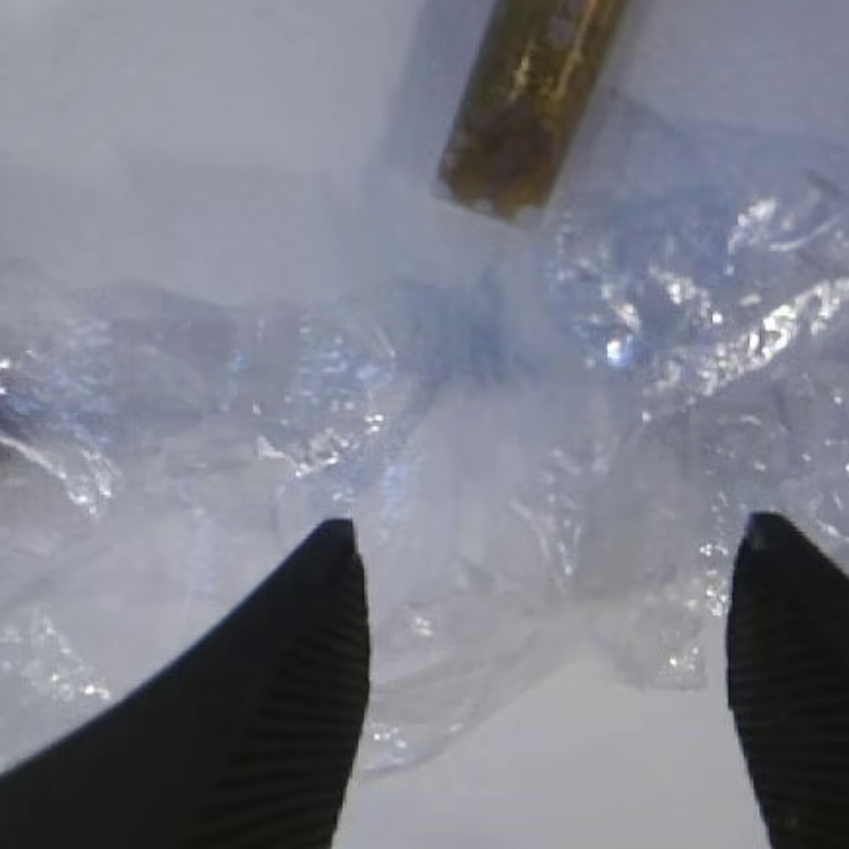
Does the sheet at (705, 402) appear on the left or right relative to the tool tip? right
